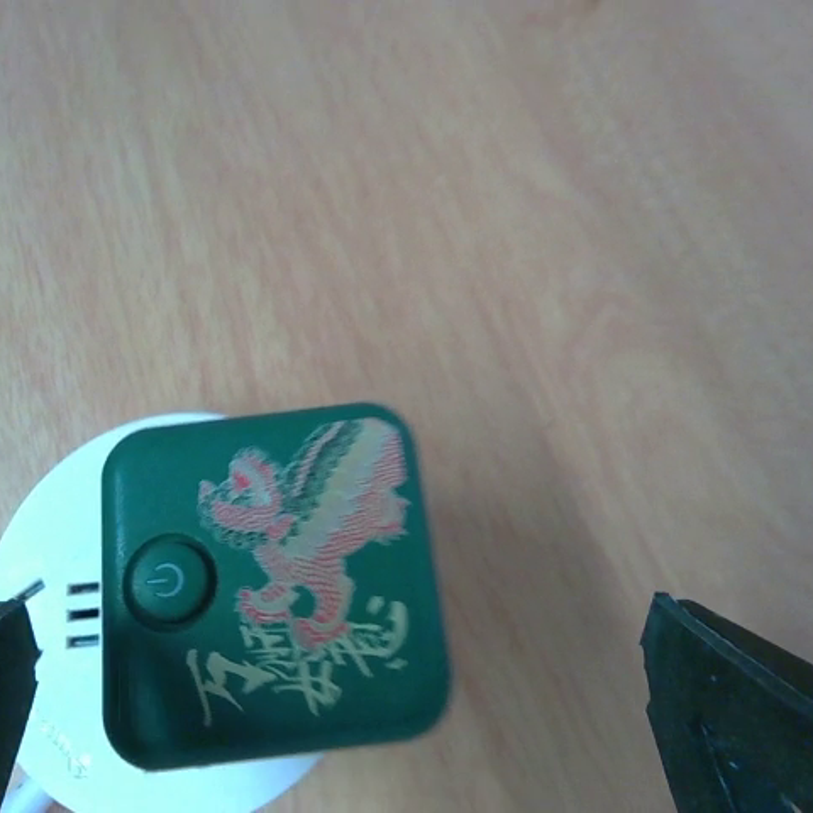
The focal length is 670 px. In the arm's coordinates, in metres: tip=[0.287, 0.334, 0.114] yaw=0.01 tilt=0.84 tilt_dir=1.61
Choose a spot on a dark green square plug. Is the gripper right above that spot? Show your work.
Dark green square plug: pixel (275, 581)
Where the gripper would land: (338, 640)
Error right in the picture ≈ -0.010 m
Error up in the picture ≈ 0.009 m
Picture right, in the arm's axes = (cos(yaw), sin(yaw)) = (cos(0.01), sin(0.01)) = (1.000, 0.010)
Picture up, in the arm's axes = (-sin(yaw), cos(yaw)) = (-0.010, 1.000)
Move = error right × picture right + error up × picture up = -0.010 × (1.000, 0.010) + 0.009 × (-0.010, 1.000) = (-0.010, 0.009) m
Goal = tip + move = (0.287, 0.334) + (-0.010, 0.009) = (0.277, 0.343) m
Length of the move = √((-0.010)² + 0.009²) = 0.013 m
Lined up (within 0.02 m)? 0.013 < 0.02, so yes
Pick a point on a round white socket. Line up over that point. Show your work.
Round white socket: pixel (53, 568)
Where the gripper would land: (338, 640)
Error right in the picture ≈ -0.075 m
Error up in the picture ≈ 0.020 m
Picture right, in the arm's axes = (cos(yaw), sin(yaw)) = (cos(0.01), sin(0.01)) = (1.000, 0.010)
Picture up, in the arm's axes = (-sin(yaw), cos(yaw)) = (-0.010, 1.000)
Move = error right × picture right + error up × picture up = -0.075 × (1.000, 0.010) + 0.020 × (-0.010, 1.000) = (-0.075, 0.019) m
Goal = tip + move = (0.287, 0.334) + (-0.075, 0.019) = (0.212, 0.353) m
Length of the move = √((-0.075)² + 0.019²) = 0.077 m
Already lined up (within 0.02 m)? 0.077 ≥ 0.02, so no
